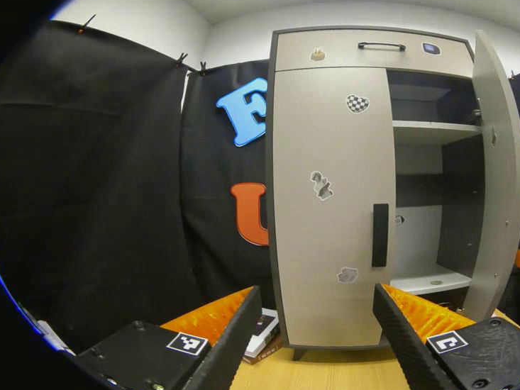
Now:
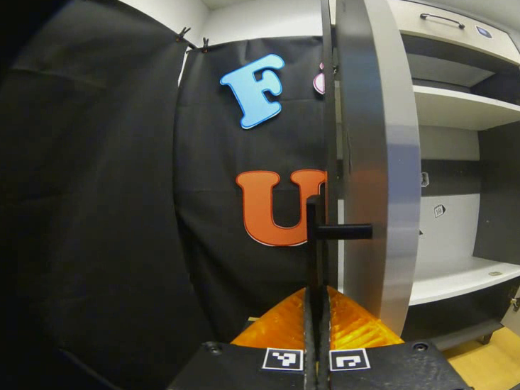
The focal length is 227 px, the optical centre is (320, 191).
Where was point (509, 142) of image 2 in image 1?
[465, 155]
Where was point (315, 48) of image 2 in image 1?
hidden
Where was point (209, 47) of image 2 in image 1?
[206, 71]
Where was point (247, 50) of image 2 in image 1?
[238, 73]
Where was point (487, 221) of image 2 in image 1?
[445, 232]
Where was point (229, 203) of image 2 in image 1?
[225, 208]
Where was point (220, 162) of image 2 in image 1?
[218, 174]
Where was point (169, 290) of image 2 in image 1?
[174, 279]
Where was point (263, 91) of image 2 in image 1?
[252, 113]
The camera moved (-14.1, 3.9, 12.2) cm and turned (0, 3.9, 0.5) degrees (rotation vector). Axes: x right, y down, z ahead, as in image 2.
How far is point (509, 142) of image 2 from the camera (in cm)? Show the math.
Match in image 1: (465, 155)
Lens distortion: too large to triangulate
Estimated depth ~ 43.5 cm
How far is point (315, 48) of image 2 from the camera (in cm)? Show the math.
Match in image 1: hidden, so can't triangulate
Estimated depth ~ 73.9 cm
